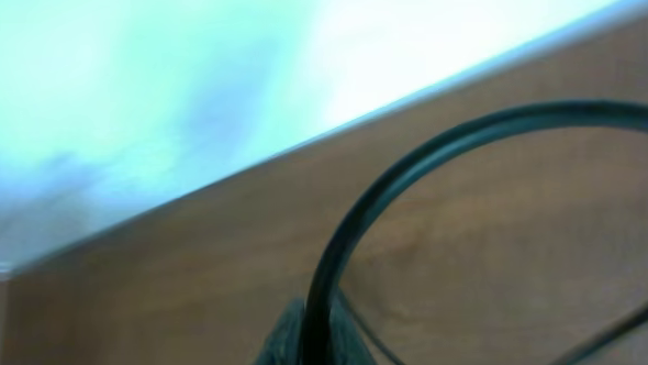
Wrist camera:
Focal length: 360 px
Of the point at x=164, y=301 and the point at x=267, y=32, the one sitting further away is the point at x=164, y=301.
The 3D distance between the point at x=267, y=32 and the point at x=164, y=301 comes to 39.4 cm.
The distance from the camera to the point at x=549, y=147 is 31.6 cm.
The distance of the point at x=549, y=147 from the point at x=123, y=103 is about 37.7 cm.
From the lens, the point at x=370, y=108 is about 38.6 cm away.
